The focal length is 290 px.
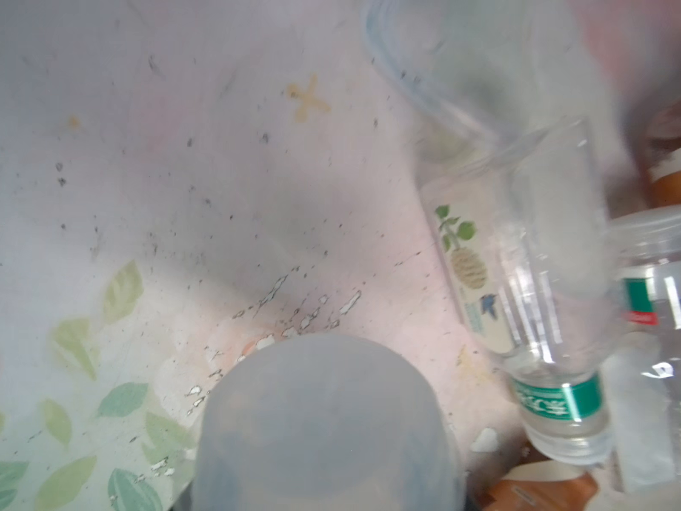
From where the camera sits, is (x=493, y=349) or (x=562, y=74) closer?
(x=493, y=349)

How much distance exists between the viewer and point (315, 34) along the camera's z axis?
158 mm

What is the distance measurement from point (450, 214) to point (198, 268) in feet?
0.43

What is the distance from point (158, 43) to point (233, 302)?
0.407ft

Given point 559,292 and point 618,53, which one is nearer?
point 559,292

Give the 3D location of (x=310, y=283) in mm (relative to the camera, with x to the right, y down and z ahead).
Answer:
(-18, 16, 162)

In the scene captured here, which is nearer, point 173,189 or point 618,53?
point 173,189

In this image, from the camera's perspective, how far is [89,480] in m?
0.14

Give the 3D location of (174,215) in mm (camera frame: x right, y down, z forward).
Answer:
(-87, -19, 144)

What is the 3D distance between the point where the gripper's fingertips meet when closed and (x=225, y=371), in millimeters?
85

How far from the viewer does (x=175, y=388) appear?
146mm

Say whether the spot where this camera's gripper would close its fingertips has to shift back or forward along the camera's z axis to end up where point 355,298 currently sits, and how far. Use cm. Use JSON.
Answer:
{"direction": "forward", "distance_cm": 7.9}

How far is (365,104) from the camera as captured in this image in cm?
16.6

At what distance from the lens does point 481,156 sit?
184 millimetres

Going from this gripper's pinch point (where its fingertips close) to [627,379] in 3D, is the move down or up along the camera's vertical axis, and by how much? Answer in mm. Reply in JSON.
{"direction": "down", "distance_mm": 27}

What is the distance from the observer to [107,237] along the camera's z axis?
0.14 m

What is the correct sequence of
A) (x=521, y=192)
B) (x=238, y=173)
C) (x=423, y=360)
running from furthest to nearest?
1. (x=423, y=360)
2. (x=238, y=173)
3. (x=521, y=192)

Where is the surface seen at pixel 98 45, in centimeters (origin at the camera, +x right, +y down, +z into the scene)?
(-11.4, -9.2, 13.5)

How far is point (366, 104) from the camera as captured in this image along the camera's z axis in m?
0.17

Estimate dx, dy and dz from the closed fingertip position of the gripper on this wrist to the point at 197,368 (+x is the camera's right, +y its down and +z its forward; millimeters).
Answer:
(-72, 0, 59)

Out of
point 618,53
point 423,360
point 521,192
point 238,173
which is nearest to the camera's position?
point 521,192

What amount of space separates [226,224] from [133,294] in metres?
0.06

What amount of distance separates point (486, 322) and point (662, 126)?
0.15 m

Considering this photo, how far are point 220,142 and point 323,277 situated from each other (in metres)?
0.09

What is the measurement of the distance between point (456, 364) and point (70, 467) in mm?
228

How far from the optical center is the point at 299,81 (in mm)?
157

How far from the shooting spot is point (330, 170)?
0.16 metres
